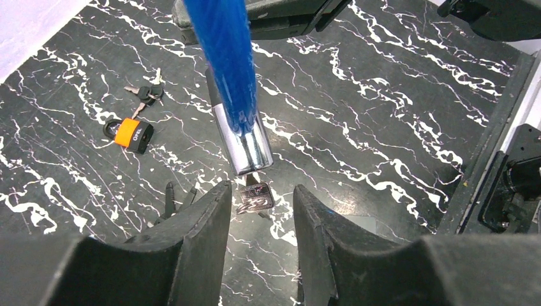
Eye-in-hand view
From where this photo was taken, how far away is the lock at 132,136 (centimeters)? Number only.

40.6

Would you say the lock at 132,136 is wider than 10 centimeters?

no

